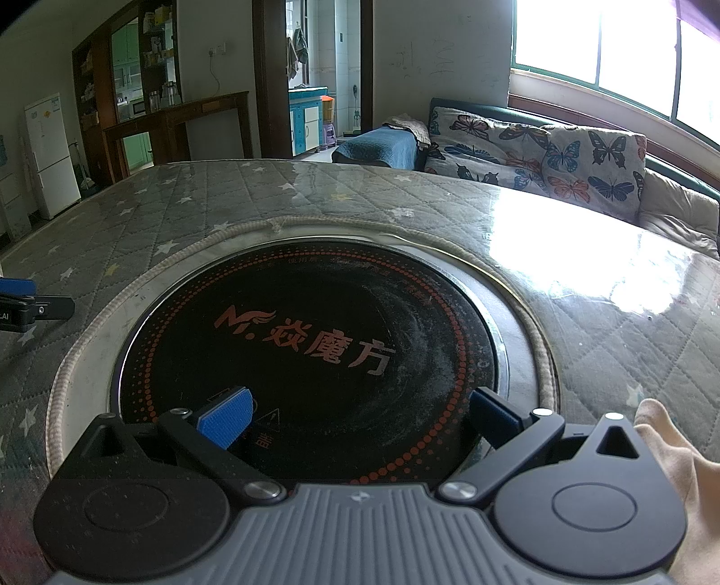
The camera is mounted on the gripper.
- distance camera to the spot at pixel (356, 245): 10 inches
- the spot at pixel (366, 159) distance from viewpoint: 43 inches
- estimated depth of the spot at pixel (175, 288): 9 inches
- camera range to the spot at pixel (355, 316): 7 inches
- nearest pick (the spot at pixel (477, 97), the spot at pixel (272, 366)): the spot at pixel (272, 366)
